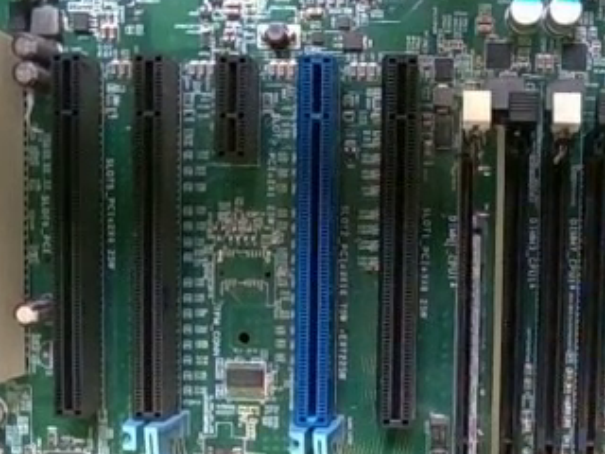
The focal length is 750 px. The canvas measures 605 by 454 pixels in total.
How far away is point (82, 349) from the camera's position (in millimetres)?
195

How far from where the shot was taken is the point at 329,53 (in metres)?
0.192

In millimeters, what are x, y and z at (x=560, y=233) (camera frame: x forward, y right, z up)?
(177, 63, -1)

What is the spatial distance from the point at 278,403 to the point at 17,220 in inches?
3.15

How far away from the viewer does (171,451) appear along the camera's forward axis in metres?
0.193

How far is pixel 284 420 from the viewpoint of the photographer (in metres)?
0.191

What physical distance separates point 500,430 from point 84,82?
13.4 centimetres

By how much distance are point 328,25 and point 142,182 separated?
0.200 ft

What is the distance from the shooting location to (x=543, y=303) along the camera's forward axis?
0.177 m

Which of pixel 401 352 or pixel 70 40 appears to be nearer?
pixel 401 352

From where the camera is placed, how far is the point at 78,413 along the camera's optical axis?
0.194m

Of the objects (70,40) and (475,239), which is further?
(70,40)

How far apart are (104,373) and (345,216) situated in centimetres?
7.4

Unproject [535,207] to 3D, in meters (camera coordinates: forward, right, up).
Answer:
(0.179, 0.058, 0.005)

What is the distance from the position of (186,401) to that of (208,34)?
0.094 metres

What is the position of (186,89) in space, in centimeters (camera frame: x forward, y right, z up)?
(19.8, -2.9, 3.4)

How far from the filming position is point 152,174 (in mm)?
196

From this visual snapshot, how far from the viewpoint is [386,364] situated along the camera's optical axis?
183 mm

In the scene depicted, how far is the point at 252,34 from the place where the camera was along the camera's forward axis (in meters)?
0.196

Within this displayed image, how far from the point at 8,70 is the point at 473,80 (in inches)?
4.46
